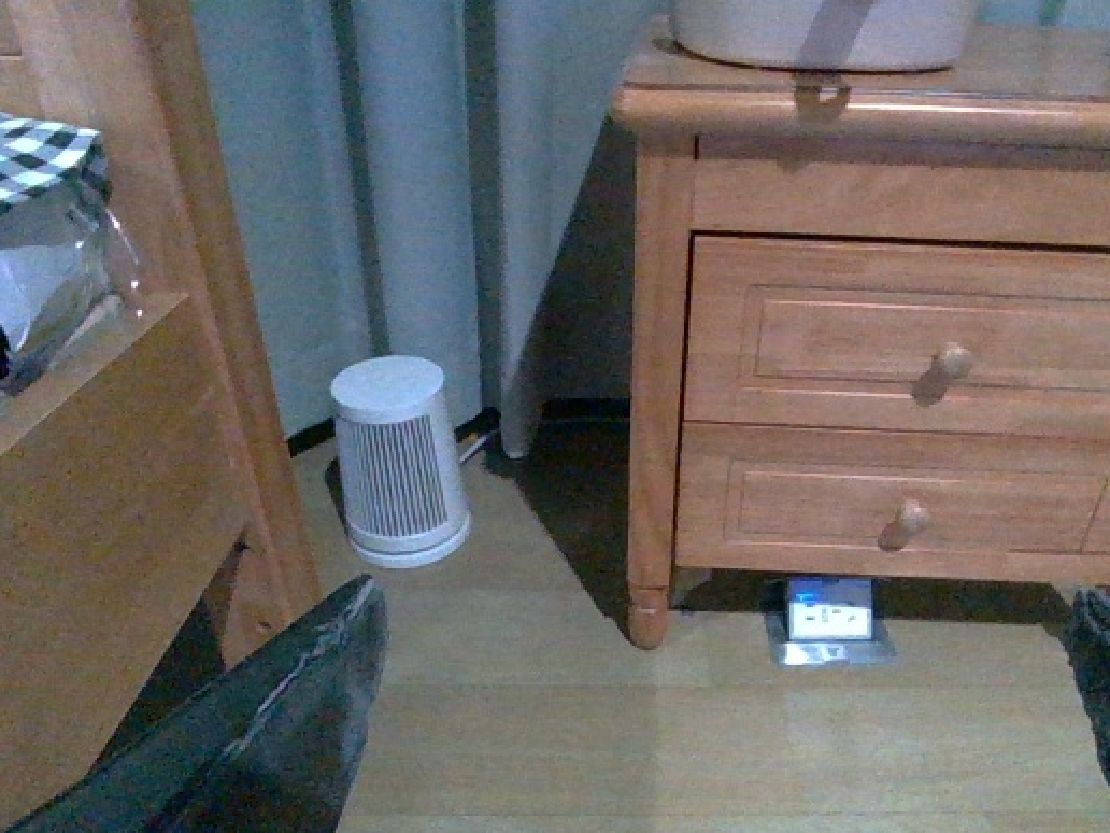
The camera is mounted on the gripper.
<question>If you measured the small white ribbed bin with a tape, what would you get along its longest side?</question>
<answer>about 8.7 inches</answer>
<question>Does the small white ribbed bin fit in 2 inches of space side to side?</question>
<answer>no</answer>
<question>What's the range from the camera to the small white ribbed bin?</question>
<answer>about 32.8 inches</answer>
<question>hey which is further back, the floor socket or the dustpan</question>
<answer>the floor socket</answer>
